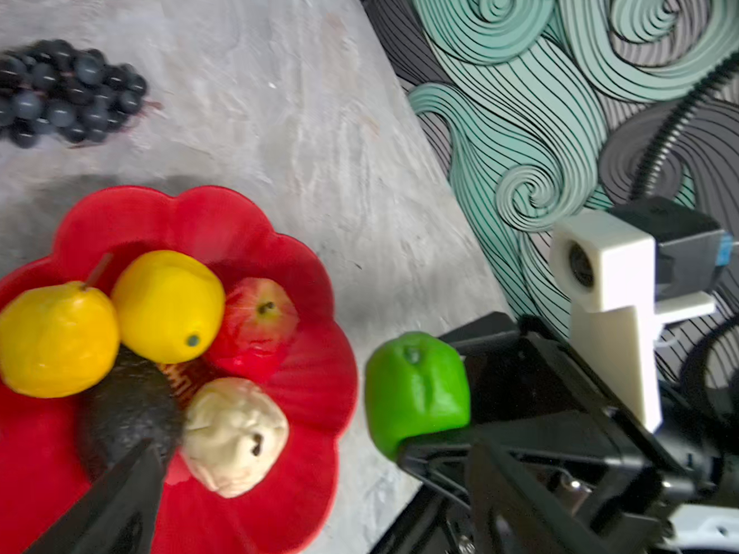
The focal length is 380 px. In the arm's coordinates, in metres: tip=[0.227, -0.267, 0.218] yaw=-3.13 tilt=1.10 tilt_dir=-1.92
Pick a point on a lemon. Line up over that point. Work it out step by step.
Lemon: at (167, 295)
Spot straight below the gripper: (119, 464)
Error right in the picture: about -0.008 m, after correcting for the viewing angle (in raw pixels, the point is right of the landing spot)
Error up in the picture: about 0.082 m
Picture right, in the arm's axes = (cos(yaw), sin(yaw)) = (cos(-3.13), sin(-3.13)) = (-1.000, -0.012)
Picture up, in the arm's axes = (-sin(yaw), cos(yaw)) = (0.012, -1.000)
Move = error right * picture right + error up * picture up = -0.008 * (-1.000, -0.012) + 0.082 * (0.012, -1.000) = (0.009, -0.082) m
Target = tip + move = (0.227, -0.267) + (0.009, -0.082) = (0.236, -0.349) m
Distance to move = sqrt(0.009^2 + (-0.082)^2) = 0.082 m
Lined up already (within 0.02 m)? 0.082 >= 0.02, so no
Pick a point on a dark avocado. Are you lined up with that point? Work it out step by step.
Dark avocado: at (129, 407)
Spot straight below the gripper: (119, 464)
Error right in the picture: about -0.012 m, after correcting for the viewing angle (in raw pixels, the point is right of the landing spot)
Error up in the picture: about 0.025 m
Picture right, in the arm's axes = (cos(yaw), sin(yaw)) = (cos(-3.13), sin(-3.13)) = (-1.000, -0.012)
Picture up, in the arm's axes = (-sin(yaw), cos(yaw)) = (0.012, -1.000)
Move = error right * picture right + error up * picture up = -0.012 * (-1.000, -0.012) + 0.025 * (0.012, -1.000) = (0.012, -0.025) m
Target = tip + move = (0.227, -0.267) + (0.012, -0.025) = (0.239, -0.292) m
Distance to move = sqrt(0.012^2 + (-0.025)^2) = 0.028 m
Lined up (within 0.02 m)? 0.028 >= 0.02, so no
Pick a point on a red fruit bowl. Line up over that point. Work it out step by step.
Red fruit bowl: at (126, 221)
Spot straight below the gripper: (119, 464)
Error right in the picture: about -0.036 m
Error up in the picture: about 0.139 m
Picture right, in the arm's axes = (cos(yaw), sin(yaw)) = (cos(-3.13), sin(-3.13)) = (-1.000, -0.012)
Picture up, in the arm's axes = (-sin(yaw), cos(yaw)) = (0.012, -1.000)
Move = error right * picture right + error up * picture up = -0.036 * (-1.000, -0.012) + 0.139 * (0.012, -1.000) = (0.038, -0.139) m
Target = tip + move = (0.227, -0.267) + (0.038, -0.139) = (0.265, -0.406) m
Distance to move = sqrt(0.038^2 + (-0.139)^2) = 0.144 m
Lined up already (within 0.02 m)? 0.144 >= 0.02, so no
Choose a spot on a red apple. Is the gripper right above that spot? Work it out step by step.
Red apple: at (249, 349)
Spot straight below the gripper: (119, 464)
Error right in the picture: about 0.053 m
Error up in the picture: about 0.062 m
Picture right, in the arm's axes = (cos(yaw), sin(yaw)) = (cos(-3.13), sin(-3.13)) = (-1.000, -0.012)
Picture up, in the arm's axes = (-sin(yaw), cos(yaw)) = (0.012, -1.000)
Move = error right * picture right + error up * picture up = 0.053 * (-1.000, -0.012) + 0.062 * (0.012, -1.000) = (-0.052, -0.063) m
Target = tip + move = (0.227, -0.267) + (-0.052, -0.063) = (0.175, -0.330) m
Distance to move = sqrt((-0.052)^2 + (-0.063)^2) = 0.082 m
Lined up (within 0.02 m)? 0.082 >= 0.02, so no
